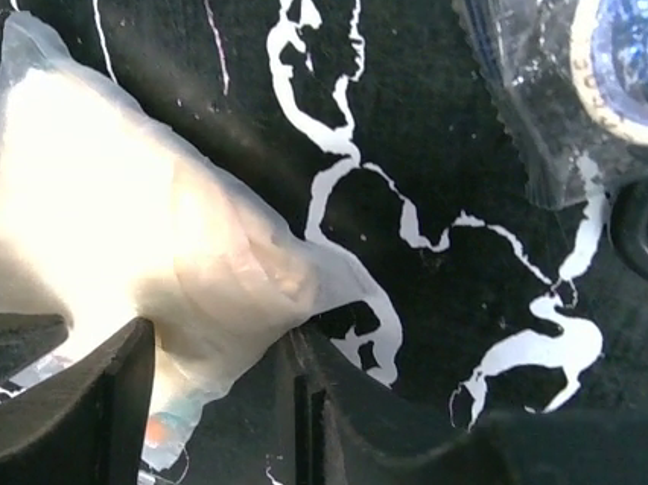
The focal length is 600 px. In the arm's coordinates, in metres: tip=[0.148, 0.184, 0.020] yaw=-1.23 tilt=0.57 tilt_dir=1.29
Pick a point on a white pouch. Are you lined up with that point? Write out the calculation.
White pouch: at (102, 222)
Spot straight below the gripper: (214, 326)
Error right in the image ≈ -0.021 m
Error up in the image ≈ 0.030 m
Image right, in the arm's axes = (cos(yaw), sin(yaw)) = (cos(-1.23), sin(-1.23)) = (0.334, -0.942)
Image up, in the arm's axes = (-sin(yaw), cos(yaw)) = (0.942, 0.334)
Move = error right · image right + error up · image up = -0.021 · (0.334, -0.942) + 0.030 · (0.942, 0.334) = (0.021, 0.030) m
Target = tip + move = (0.148, 0.184) + (0.021, 0.030) = (0.169, 0.214) m
Length of the move = √(0.021² + 0.030²) = 0.037 m
Lined up (within 0.02 m)? 0.037 ≥ 0.02, so no
